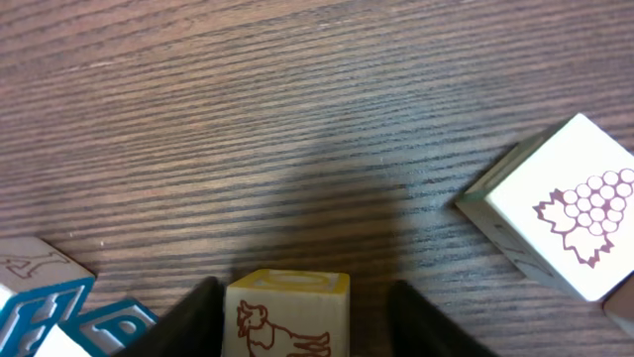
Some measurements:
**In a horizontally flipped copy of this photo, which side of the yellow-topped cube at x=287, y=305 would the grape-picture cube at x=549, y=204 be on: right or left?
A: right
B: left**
B

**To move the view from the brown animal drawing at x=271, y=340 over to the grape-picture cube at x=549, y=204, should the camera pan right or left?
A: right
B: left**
A

